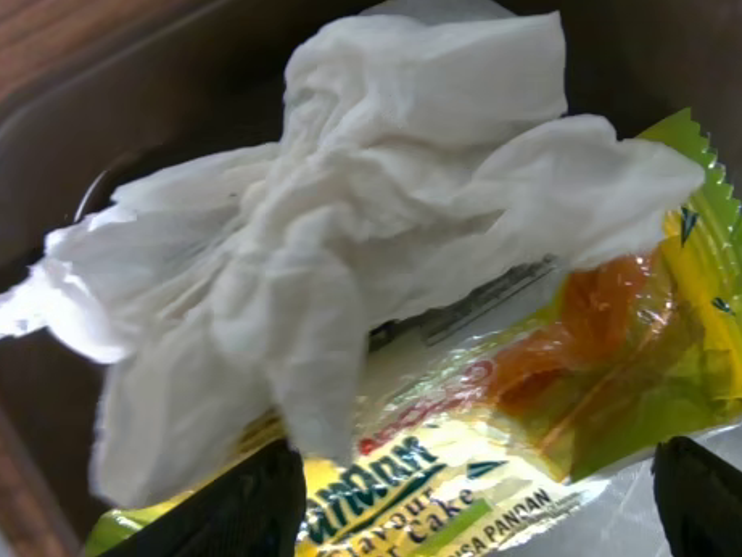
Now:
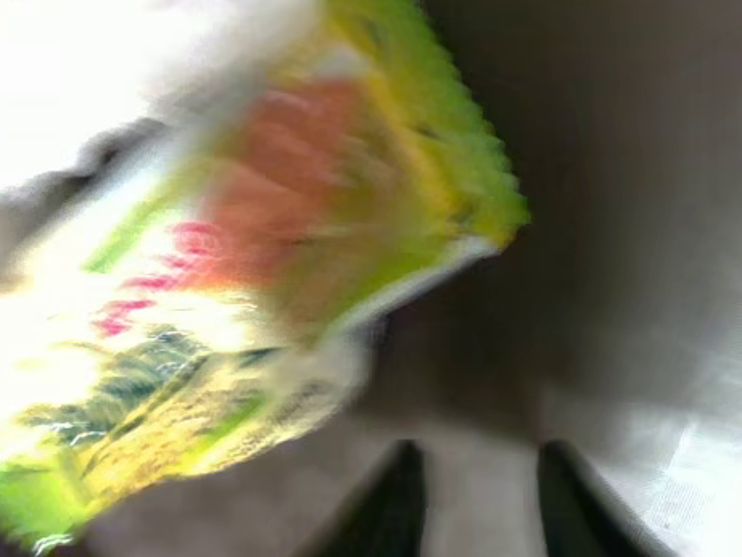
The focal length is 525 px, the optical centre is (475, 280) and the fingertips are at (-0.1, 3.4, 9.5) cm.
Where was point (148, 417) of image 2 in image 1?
[375, 521]
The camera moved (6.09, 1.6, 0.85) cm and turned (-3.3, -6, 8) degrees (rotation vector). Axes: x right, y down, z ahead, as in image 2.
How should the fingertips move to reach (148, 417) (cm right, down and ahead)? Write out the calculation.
Match in image 1: (375, 521)
Lens distortion: small
With the camera's turn undone = (375, 521) rotated by (3.3, 6, -8) degrees = (464, 490)
Disparity in x = 464 - 148 = 316 px
Pixels from centre = 464 - 475 = -11 px
Depth = (focal length * move right - pixels from centre * move ahead) / disparity = (525 * 6.09 - (-11) * 0.85) / 316 = (3197.25 - (-9.35)) / 316 = 3206.6 / 316 = 10.1 cm
Right of the camera = (x - centre x) * depth / focal length = (148 - 475) * 10.1 / 525 = -6.3 cm
Down from the camera = (y - centre y) * depth / focal length = (417 - 280) * 10.1 / 525 = 2.6 cm
From the fingertips = (right, down, depth) - fingertips = (-6.3, 2.6, 10.1) - (-0.1, 3.4, 9.5) = (-6.2, -0.8, 0.6) cm
Is that point where the fingertips would close? no
